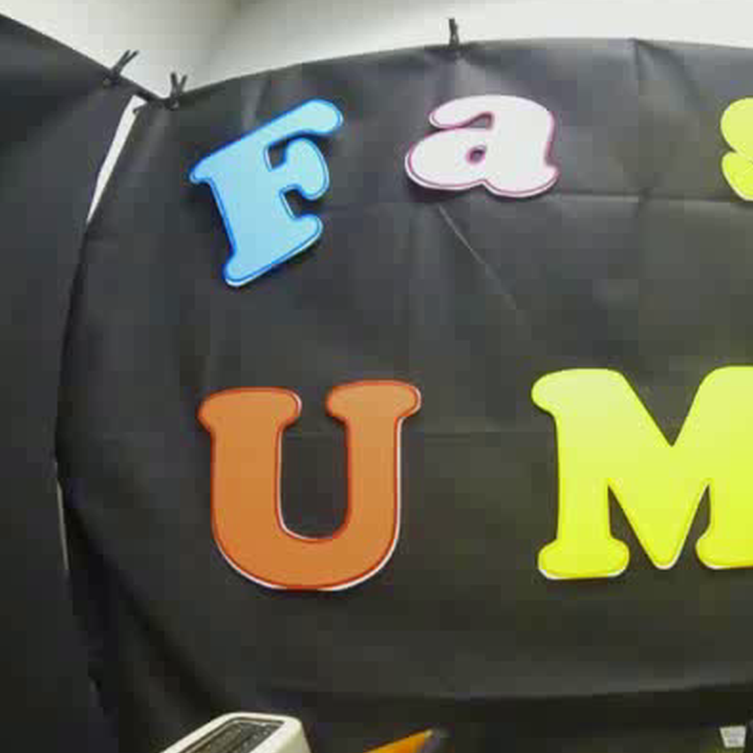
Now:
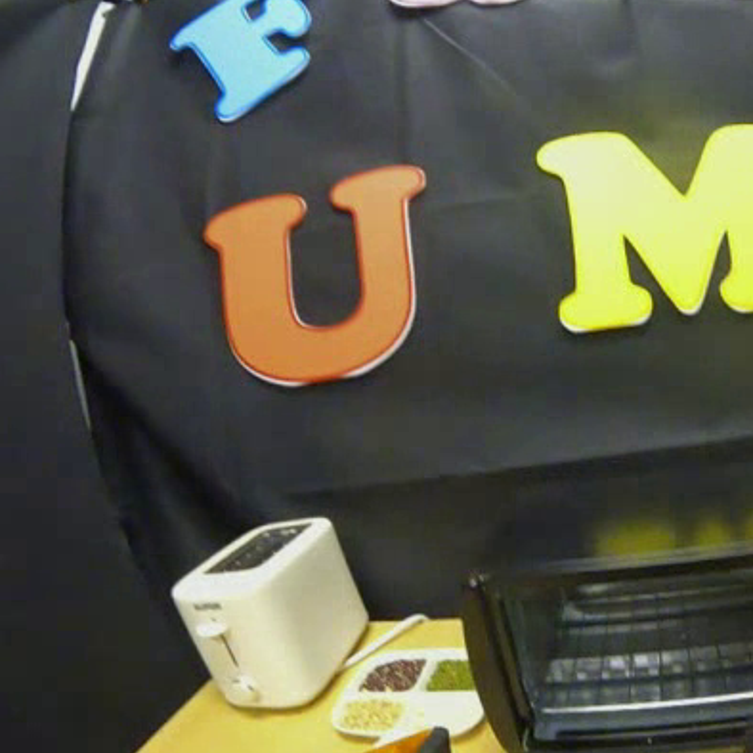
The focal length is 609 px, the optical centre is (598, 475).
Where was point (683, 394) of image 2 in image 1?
[651, 642]
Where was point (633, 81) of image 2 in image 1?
[635, 306]
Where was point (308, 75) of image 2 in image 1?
[318, 249]
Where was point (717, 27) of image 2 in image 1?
[725, 244]
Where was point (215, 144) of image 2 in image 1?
[218, 311]
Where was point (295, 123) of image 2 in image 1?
[299, 304]
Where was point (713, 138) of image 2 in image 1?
[707, 381]
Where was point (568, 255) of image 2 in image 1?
[552, 500]
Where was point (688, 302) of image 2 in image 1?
[664, 558]
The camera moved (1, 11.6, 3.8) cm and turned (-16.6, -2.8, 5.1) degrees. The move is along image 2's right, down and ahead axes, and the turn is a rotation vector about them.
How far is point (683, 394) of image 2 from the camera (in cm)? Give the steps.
Match in image 1: (651, 642)
Lens distortion: too large to triangulate
Estimated depth ≈ 71.0 cm
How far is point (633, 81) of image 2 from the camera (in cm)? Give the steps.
Match in image 1: (635, 306)
Lens distortion: too large to triangulate
Estimated depth ≈ 64.5 cm
